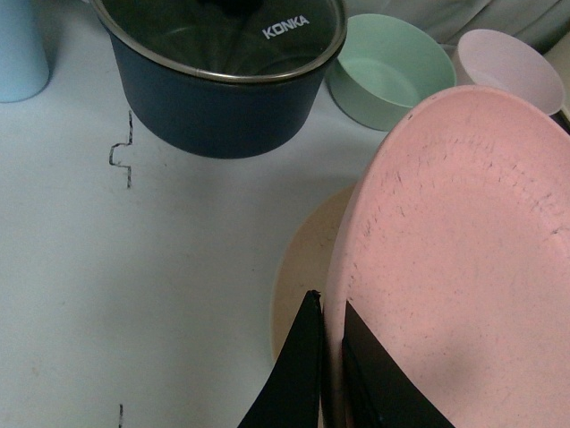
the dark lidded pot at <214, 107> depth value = 22 cm.
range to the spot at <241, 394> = 21 cm.
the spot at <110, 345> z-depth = 20 cm.
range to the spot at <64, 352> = 20 cm.
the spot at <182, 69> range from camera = 20 cm.
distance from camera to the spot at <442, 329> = 13 cm.
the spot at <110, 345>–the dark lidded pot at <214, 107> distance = 16 cm.
